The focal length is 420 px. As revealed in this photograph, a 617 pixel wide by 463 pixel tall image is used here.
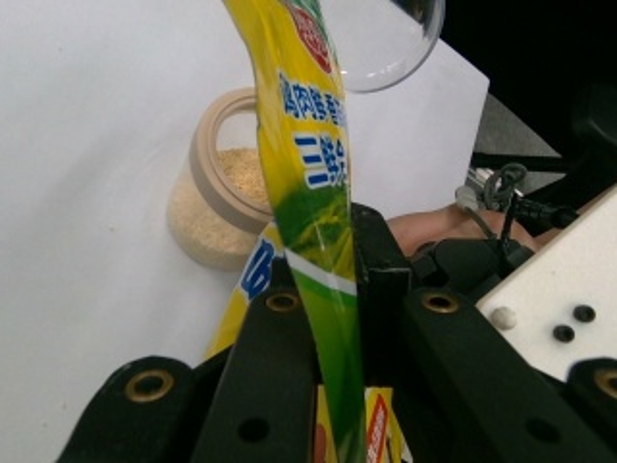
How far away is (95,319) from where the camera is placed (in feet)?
0.769

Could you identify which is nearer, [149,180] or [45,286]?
[45,286]

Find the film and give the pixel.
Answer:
[309, 145]

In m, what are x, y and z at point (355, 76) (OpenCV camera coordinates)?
(0.025, -0.082, 0.222)

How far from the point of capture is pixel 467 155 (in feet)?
1.407

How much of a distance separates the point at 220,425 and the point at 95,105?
284 mm

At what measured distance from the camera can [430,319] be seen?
7.2cm

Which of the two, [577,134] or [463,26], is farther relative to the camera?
[463,26]

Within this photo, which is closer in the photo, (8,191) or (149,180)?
(8,191)

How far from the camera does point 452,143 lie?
1.391 feet

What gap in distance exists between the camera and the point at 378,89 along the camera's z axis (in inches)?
8.68

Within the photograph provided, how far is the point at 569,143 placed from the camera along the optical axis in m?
1.365

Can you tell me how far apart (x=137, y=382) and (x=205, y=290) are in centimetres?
21.4

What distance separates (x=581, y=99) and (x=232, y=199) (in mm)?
366

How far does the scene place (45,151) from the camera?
25.2 centimetres

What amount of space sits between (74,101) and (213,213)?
0.135 metres

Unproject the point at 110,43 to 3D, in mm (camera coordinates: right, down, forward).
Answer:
(-143, -136, 296)

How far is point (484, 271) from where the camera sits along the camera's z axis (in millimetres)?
148
